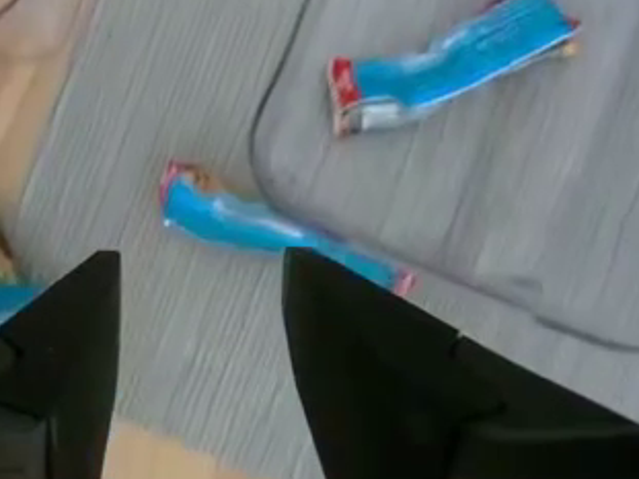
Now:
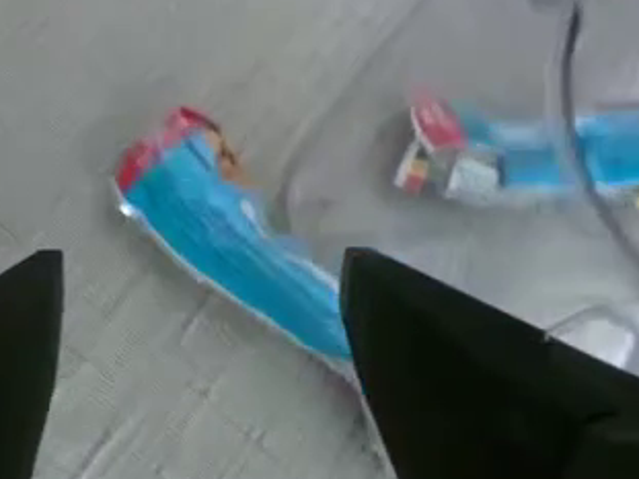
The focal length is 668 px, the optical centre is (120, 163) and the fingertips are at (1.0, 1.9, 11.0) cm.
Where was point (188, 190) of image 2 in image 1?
[186, 206]
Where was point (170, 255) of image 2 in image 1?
[198, 239]
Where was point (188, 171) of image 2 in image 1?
[182, 197]
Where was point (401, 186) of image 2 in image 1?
[337, 132]
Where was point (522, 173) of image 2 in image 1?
[423, 94]
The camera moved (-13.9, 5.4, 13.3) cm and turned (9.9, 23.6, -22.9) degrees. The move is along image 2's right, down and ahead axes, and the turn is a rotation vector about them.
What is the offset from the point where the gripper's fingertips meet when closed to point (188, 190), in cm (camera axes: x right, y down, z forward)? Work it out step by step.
In image 1: (186, 206)
Lens distortion: small
Corrected for the turn = (186, 206) rotated by (-9.9, -23.6, 22.9) degrees = (-141, 295)
Disparity in x = -141 - 188 = -329 px
Pixels from centre = -141 - 120 = -261 px
Depth = (focal length * move right - pixels from centre * move ahead) / disparity = (668 * (-13.9) - (-261) * 13.3) / (-329) = (-9285.2 - (-3471.3)) / (-329) = -5813.9 / (-329) = 17.7 cm
Right of the camera = (x - centre x) * depth / focal length = (188 - 120) * 17.7 / 668 = 1.8 cm
Down from the camera = (y - centre y) * depth / focal length = (190 - 163) * 17.7 / 668 = 0.7 cm
From the fingertips = (right, down, depth) - fingertips = (1.8, 0.7, 17.7) - (1.0, 1.9, 11.0) = (0.8, -1.2, 6.7) cm
Would the fingertips close on that exact spot? no
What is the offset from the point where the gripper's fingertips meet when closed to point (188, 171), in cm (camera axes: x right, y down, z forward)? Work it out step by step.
In image 1: (182, 197)
Lens distortion: small
Corrected for the turn = (182, 197) rotated by (-9.9, -23.6, 22.9) degrees = (-141, 284)
Disparity in x = -141 - 188 = -329 px
Pixels from centre = -141 - 120 = -261 px
Depth = (focal length * move right - pixels from centre * move ahead) / disparity = (668 * (-13.9) - (-261) * 13.3) / (-329) = (-9285.2 - (-3471.3)) / (-329) = -5813.9 / (-329) = 17.7 cm
Right of the camera = (x - centre x) * depth / focal length = (188 - 120) * 17.7 / 668 = 1.8 cm
Down from the camera = (y - centre y) * depth / focal length = (171 - 163) * 17.7 / 668 = 0.2 cm
From the fingertips = (right, down, depth) - fingertips = (1.8, 0.2, 17.7) - (1.0, 1.9, 11.0) = (0.8, -1.7, 6.7) cm
Would the fingertips close on that exact spot? no
